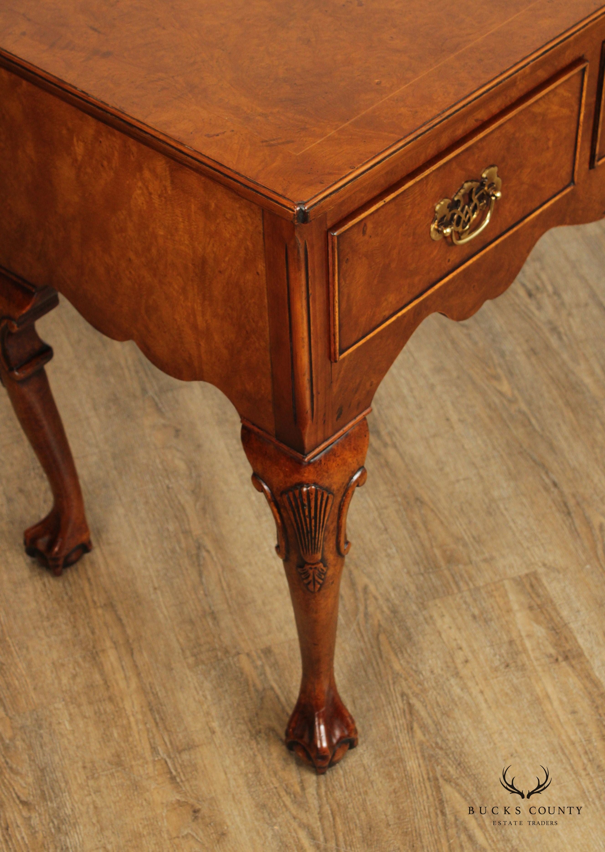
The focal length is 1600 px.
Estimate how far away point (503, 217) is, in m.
1.537
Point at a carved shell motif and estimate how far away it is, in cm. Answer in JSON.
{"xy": [309, 528], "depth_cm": 154.3}
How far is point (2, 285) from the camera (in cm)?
170.0
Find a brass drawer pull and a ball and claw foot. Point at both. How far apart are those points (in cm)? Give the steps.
Brass drawer pull: at (467, 209), depth ≈ 147.0 cm
Ball and claw foot: at (321, 733), depth ≈ 177.2 cm
Difference in the image plane ≈ 55.5 cm
Depth difference = 177.2 - 147.0 = 30.2 cm
Straight-line distance = √(difference in the image plane² + depth difference²) = √(55.5² + 30.2²) = 63.2 cm
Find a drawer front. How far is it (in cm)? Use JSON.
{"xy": [408, 209], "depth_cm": 140.6}
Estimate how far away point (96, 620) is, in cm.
198.2
